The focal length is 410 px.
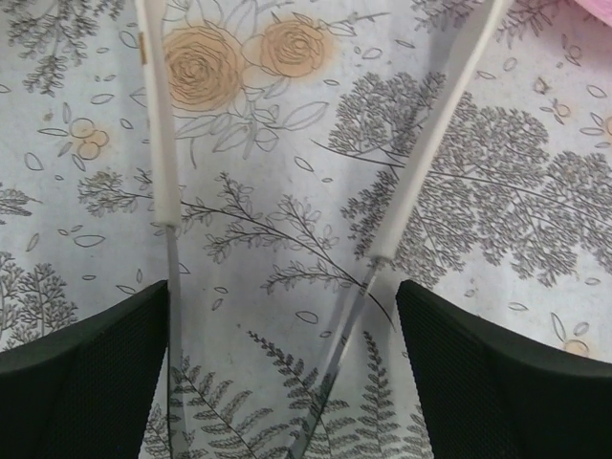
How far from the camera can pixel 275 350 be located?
15.1 centimetres

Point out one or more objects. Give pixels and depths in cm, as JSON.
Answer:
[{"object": "patterned cloth", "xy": [507, 191], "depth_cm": 16.8}]

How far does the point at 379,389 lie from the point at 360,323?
25 mm

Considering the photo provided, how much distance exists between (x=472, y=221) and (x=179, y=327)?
121 millimetres

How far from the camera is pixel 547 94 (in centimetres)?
17.7

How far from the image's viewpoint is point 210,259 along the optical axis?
155 millimetres

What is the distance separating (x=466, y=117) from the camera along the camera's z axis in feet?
0.57

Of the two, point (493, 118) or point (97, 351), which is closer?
point (97, 351)

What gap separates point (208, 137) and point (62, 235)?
67 mm

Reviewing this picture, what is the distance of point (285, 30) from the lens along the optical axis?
17.3 cm

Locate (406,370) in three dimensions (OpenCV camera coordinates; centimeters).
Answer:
(3.7, 5.2, 15.3)

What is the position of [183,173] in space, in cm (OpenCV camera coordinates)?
(-4.8, -2.2, 16.0)

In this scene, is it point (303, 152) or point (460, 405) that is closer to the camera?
point (460, 405)

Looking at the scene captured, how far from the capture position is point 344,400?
0.15 metres

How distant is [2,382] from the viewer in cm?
5.6

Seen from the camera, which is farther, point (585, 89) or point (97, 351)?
point (585, 89)

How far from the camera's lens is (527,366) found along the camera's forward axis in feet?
0.23

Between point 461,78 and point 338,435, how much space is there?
0.15 m
